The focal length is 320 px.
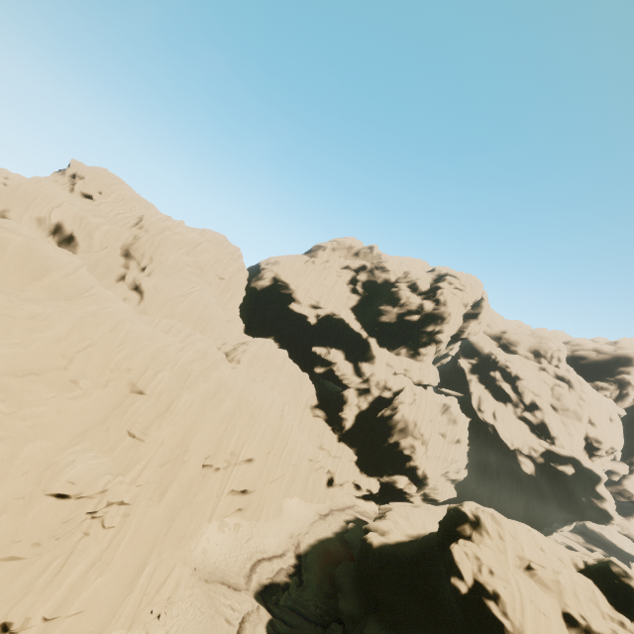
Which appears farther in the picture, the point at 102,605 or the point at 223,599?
the point at 223,599

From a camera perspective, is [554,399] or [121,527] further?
[554,399]

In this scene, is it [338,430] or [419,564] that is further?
[338,430]

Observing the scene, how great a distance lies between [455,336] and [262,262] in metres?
37.3

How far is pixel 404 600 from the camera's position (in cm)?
2069

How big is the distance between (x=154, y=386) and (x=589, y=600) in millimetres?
28096

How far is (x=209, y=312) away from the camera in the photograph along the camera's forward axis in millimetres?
36812

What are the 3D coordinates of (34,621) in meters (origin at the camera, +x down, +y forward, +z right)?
(12.70, 13.22, -11.79)

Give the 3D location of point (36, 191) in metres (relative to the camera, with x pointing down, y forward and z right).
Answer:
(-12.55, 31.75, -28.13)

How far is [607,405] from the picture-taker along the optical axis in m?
56.2

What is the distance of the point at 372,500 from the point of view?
44.1 meters

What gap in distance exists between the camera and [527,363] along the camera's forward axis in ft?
211

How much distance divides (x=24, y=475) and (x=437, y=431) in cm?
4663

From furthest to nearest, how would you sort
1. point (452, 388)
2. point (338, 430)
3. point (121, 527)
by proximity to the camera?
point (452, 388) → point (338, 430) → point (121, 527)

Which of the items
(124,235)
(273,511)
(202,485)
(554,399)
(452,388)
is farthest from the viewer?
(452,388)

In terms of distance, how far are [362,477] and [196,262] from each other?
37.3m

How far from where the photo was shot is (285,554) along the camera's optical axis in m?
26.5

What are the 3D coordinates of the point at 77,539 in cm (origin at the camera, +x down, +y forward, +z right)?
(1108, 1580, -1192)

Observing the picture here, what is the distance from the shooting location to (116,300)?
968 inches

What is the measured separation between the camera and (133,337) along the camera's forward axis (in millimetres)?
22625

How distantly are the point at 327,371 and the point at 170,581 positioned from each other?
32304mm

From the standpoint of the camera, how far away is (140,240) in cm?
3669

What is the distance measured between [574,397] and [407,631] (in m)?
53.6
